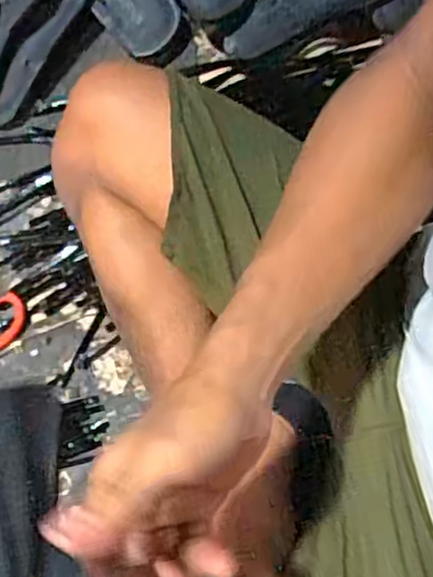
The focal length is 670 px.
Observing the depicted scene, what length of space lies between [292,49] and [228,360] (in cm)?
49.3

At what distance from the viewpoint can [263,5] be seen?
0.732m

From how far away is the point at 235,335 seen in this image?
1.154 feet

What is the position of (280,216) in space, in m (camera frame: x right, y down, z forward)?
(0.035, -0.040, 0.395)

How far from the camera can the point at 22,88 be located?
2.324 feet

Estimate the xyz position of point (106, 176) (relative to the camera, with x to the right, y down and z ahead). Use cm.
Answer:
(-8.7, -8.7, 53.2)

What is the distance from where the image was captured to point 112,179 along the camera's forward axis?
531 mm

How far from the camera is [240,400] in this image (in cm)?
32.8

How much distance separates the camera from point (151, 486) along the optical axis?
11.33 inches

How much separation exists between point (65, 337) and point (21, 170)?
18.0cm

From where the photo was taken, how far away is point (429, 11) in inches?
15.75

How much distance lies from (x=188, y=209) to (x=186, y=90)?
0.295ft

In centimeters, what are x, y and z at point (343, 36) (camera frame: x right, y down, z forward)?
(12.9, -26.1, 75.2)

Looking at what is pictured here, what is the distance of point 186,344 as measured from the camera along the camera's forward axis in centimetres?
54.2

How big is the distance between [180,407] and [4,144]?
0.486 meters

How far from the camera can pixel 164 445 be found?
0.302m

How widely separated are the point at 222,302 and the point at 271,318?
0.187m

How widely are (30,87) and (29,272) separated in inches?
7.86
